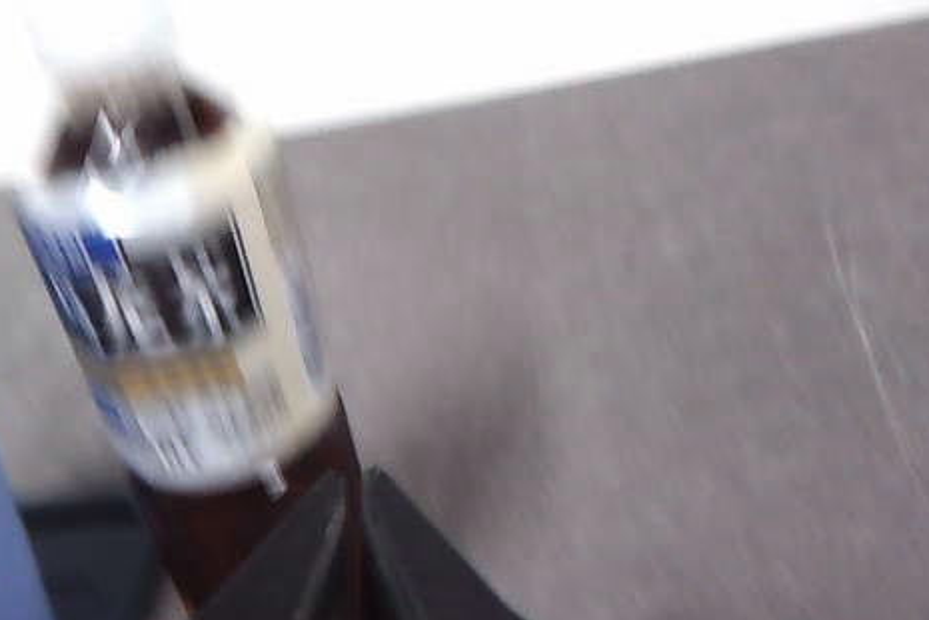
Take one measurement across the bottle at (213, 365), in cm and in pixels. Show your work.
Real span ≈ 5.3 cm
Edge pixels: (95, 397), (317, 339)
Span in pixels = √((317 - 95)² + (397 - 339)²) = 229 px
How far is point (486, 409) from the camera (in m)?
0.376
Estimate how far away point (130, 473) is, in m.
0.212
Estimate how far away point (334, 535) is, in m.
0.102
